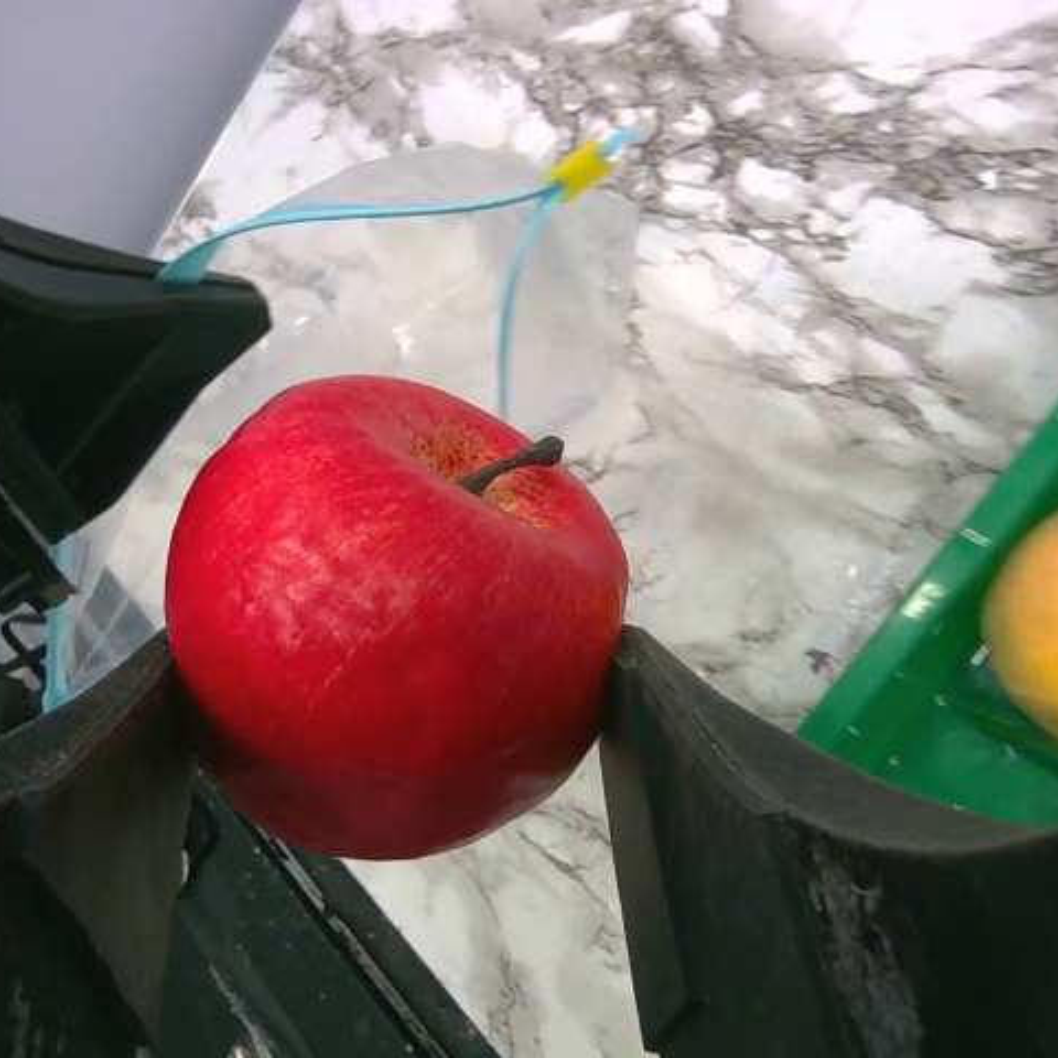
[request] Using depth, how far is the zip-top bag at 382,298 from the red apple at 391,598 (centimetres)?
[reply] 40.6
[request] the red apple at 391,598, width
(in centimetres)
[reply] 6.4
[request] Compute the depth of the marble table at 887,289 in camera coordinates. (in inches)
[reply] 13.4
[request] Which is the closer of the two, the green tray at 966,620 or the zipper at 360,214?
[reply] green tray
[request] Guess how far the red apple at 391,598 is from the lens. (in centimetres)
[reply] 10.7
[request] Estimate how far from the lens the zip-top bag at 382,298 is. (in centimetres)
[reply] 48.6
